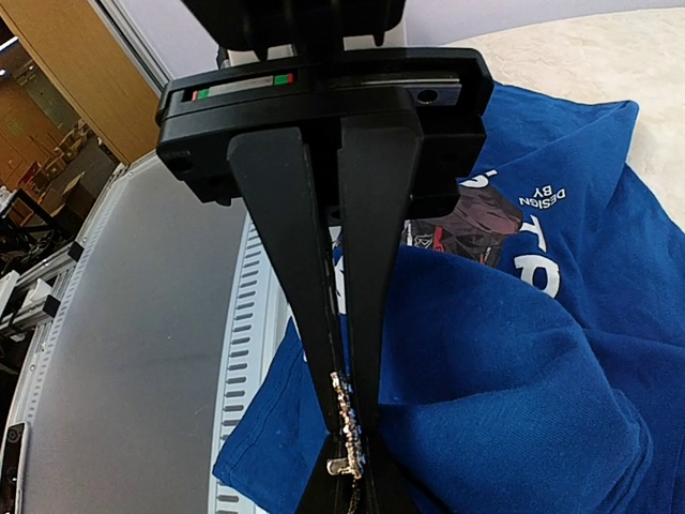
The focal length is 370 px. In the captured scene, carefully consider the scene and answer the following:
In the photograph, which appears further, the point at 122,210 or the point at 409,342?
the point at 122,210

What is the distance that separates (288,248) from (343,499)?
56 mm

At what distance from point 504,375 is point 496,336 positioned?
0.50 inches

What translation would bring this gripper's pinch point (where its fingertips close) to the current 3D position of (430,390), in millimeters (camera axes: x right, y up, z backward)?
(27, 10, -19)

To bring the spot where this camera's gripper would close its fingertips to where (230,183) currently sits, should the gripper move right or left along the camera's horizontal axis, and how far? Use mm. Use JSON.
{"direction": "left", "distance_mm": 38}

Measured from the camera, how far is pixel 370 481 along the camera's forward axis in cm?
6.8

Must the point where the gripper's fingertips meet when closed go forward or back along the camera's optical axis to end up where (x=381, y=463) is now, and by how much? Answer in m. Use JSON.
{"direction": "back", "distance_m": 0.020}

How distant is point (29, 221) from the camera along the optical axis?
9.052 feet

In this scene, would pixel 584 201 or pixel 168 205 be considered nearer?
pixel 584 201

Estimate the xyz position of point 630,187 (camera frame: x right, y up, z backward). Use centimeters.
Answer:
(20.9, 5.2, -20.8)

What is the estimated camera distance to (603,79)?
29.5cm

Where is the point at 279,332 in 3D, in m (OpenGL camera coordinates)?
(-0.048, -0.054, -0.259)

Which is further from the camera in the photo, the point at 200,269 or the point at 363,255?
the point at 200,269

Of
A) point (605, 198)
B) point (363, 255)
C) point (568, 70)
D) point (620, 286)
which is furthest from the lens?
point (568, 70)

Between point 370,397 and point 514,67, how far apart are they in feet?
1.398

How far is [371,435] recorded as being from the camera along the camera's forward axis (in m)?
0.083

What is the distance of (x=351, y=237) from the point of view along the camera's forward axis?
81mm

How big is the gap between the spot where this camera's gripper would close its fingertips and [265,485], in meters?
0.132

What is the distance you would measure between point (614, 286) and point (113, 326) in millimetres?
462

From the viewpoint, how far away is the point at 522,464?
0.073 m

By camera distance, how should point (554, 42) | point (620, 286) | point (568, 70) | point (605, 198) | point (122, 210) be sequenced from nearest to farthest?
1. point (620, 286)
2. point (605, 198)
3. point (568, 70)
4. point (554, 42)
5. point (122, 210)

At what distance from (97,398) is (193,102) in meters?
0.349

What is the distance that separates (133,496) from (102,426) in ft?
0.291

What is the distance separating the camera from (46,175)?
3684mm

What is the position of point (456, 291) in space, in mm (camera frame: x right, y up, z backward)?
(37, -11, -119)

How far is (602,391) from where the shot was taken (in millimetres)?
75

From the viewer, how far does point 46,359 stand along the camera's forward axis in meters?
0.379
